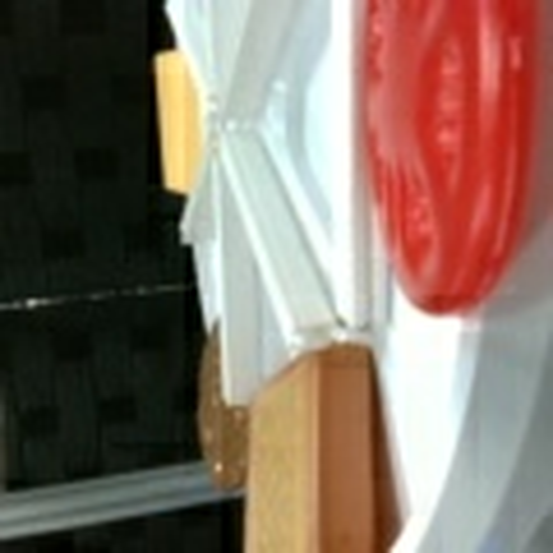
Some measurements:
Distance of the surface at (20, 394) from the lens?
67.8 cm.
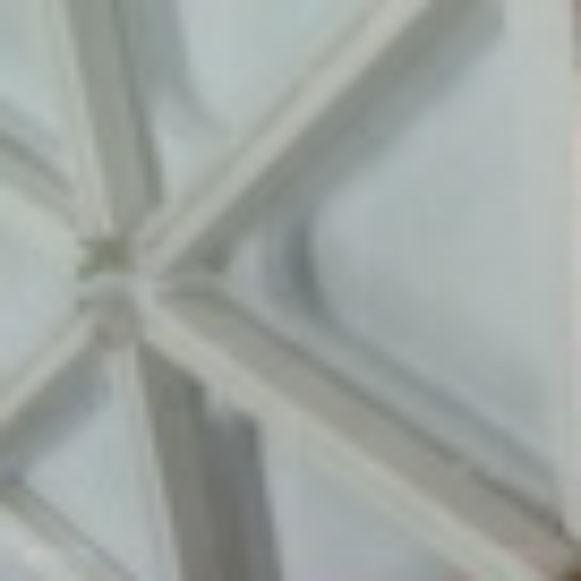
Distance of the surface at (568, 491) from the lens?
17.7 cm.
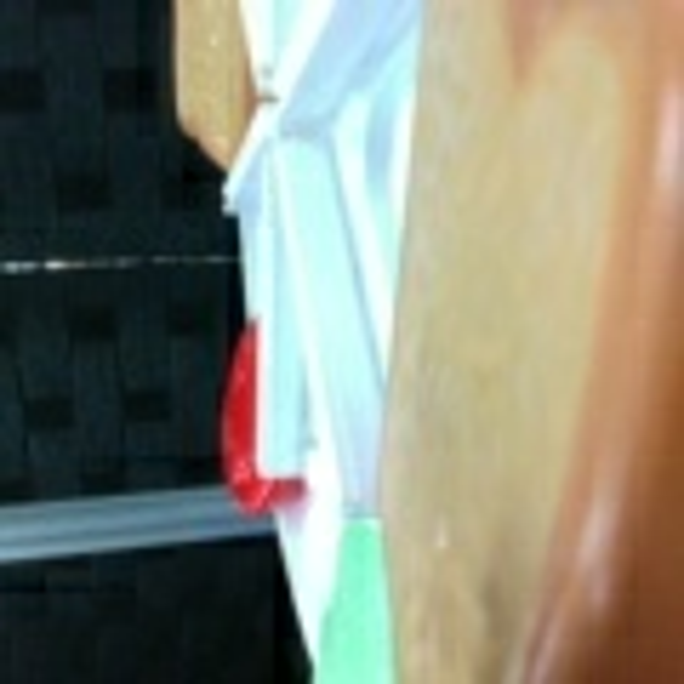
Distance of the surface at (162, 532) from the lens?
55.6 cm.
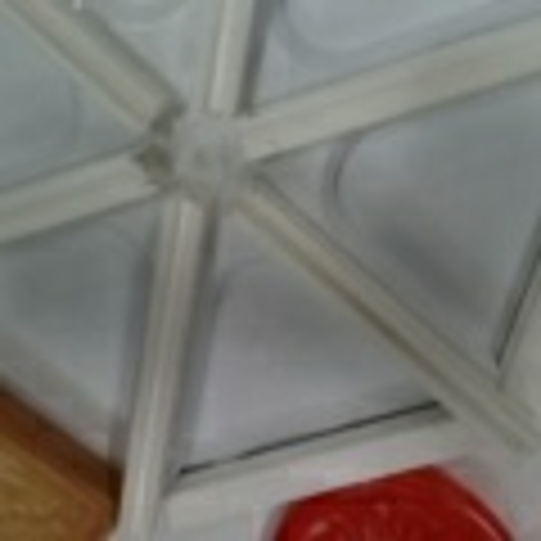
Distance of the surface at (160, 403) from the lens?
14.4 cm.
